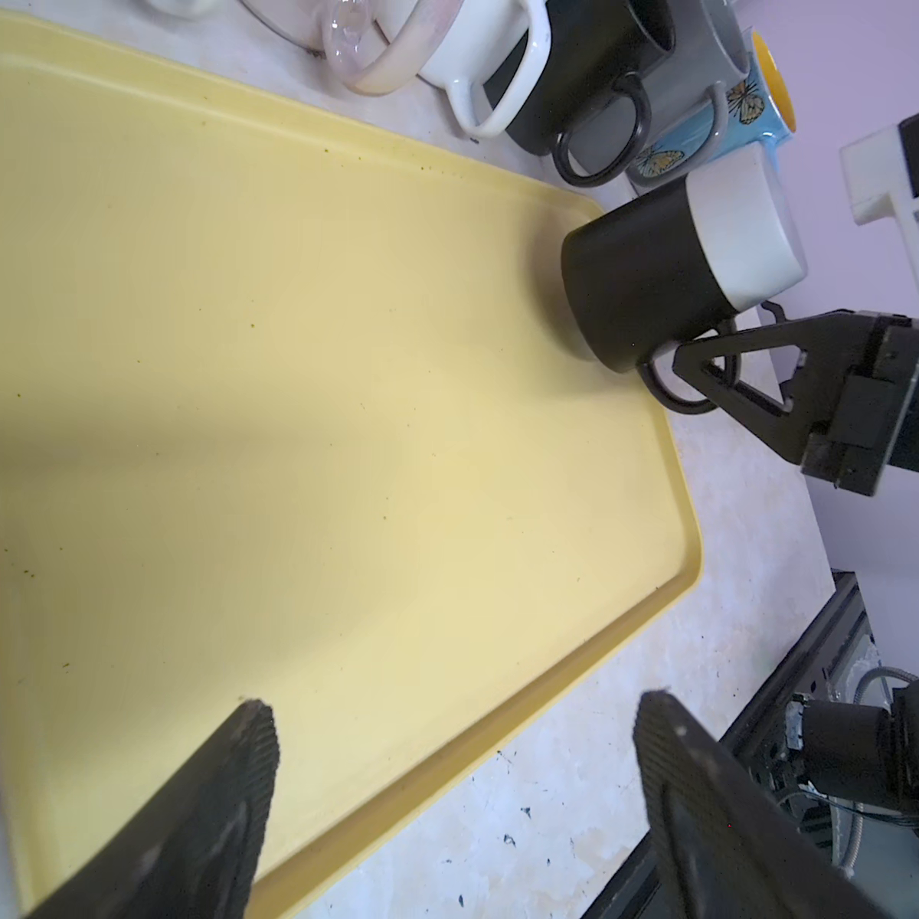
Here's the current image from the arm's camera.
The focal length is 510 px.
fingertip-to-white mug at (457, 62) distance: 31.3 cm
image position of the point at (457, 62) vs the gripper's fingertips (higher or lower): higher
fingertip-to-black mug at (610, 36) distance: 34.1 cm
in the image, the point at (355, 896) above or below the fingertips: below
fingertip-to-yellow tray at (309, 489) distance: 12.3 cm
